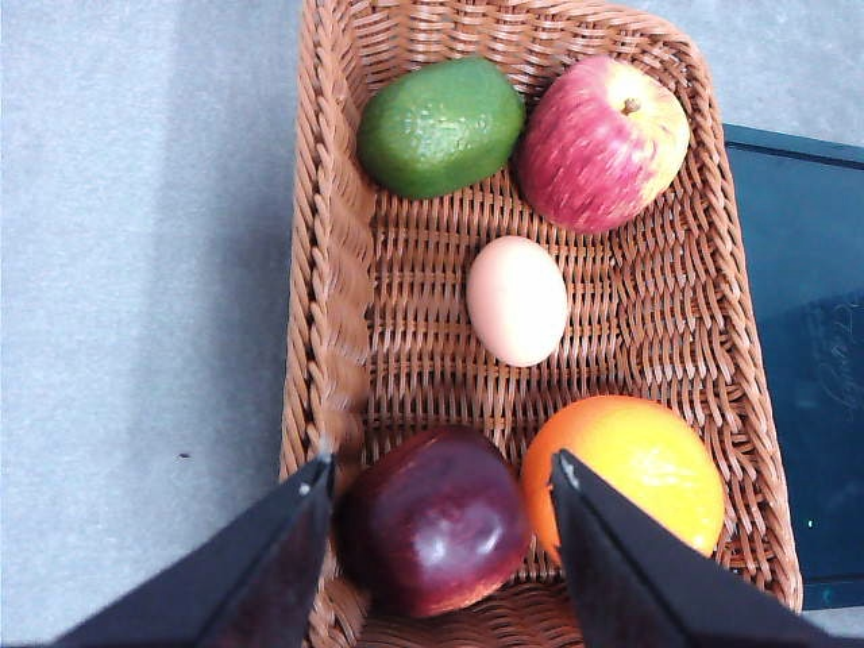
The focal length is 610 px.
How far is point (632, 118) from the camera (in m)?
0.260
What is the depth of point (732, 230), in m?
0.281
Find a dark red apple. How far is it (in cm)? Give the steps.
Pixel: (434, 533)
Edges: (358, 580), (511, 471)
Apparent size = √((511 − 358)² + (580 − 471)²) = 188 px
Real size ≈ 6.4 cm
Distance from the camera = focal length × real size / apparent size = 610 × 6.4 / 188 = 20.8 cm
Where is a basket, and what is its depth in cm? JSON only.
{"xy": [388, 363], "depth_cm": 27.4}
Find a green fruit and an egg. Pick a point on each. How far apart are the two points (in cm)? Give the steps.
Green fruit: at (442, 127), depth ≈ 25.3 cm
Egg: at (517, 290), depth ≈ 25.8 cm
Gap across the image ≈ 7.4 cm
Depth gap = 25.8 − 25.3 = 0.5 cm
Straight-line distance = √(gap across the image² + depth gap²) = √(7.4² + 0.5²) = 7.4 cm
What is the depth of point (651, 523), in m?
0.096
